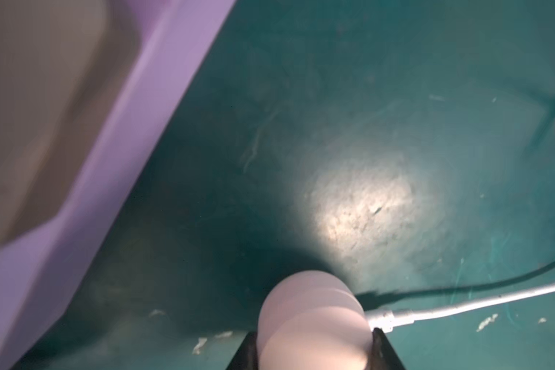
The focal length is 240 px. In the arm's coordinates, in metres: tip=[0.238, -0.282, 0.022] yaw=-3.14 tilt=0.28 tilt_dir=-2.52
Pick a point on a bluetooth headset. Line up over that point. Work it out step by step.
Bluetooth headset: pixel (310, 322)
Going straight down, the gripper lands at: (313, 335)
Gap right in the picture ≈ -0.004 m
Gap up in the picture ≈ 0.019 m
Picture right, in the arm's axes = (cos(yaw), sin(yaw)) = (cos(-3.14), sin(-3.14)) = (-1.000, -0.002)
Picture up, in the arm's axes = (-sin(yaw), cos(yaw)) = (0.002, -1.000)
Move = gap right × picture right + gap up × picture up = -0.004 × (-1.000, -0.002) + 0.019 × (0.002, -1.000) = (0.004, -0.019) m
Goal = tip + move = (0.238, -0.282) + (0.004, -0.019) = (0.242, -0.301) m
Length of the move = √(0.004² + (-0.019)²) = 0.019 m
Lined up before moving (within 0.02 m)? 0.019 < 0.02, so yes
